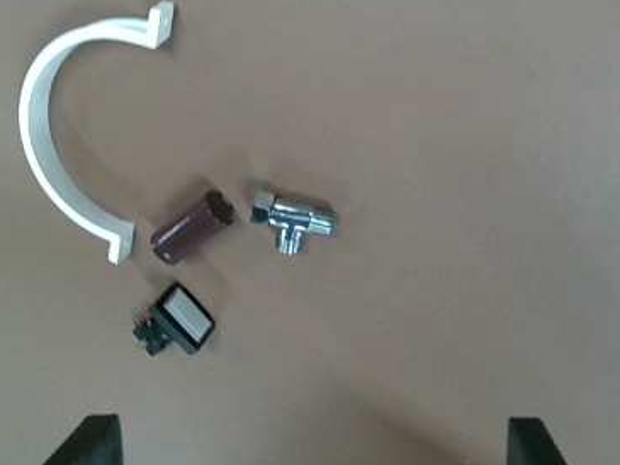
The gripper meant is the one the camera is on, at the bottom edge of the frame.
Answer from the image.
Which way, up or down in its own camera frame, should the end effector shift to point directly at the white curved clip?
up

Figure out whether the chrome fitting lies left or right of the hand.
left

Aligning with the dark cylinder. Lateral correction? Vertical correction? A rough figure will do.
9 cm to the left; 3 cm up

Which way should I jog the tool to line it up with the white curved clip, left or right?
left

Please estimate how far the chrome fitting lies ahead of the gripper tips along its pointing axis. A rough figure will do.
around 31 cm

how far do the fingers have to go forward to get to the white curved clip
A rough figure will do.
around 28 cm

